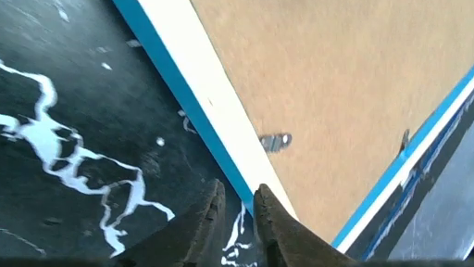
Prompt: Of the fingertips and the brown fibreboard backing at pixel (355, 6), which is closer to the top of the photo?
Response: The brown fibreboard backing at pixel (355, 6)

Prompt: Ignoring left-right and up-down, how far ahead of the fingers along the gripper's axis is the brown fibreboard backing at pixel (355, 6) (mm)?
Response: About 88 millimetres

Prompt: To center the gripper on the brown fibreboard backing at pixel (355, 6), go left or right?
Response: Right

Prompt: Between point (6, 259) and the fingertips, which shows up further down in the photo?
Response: Point (6, 259)

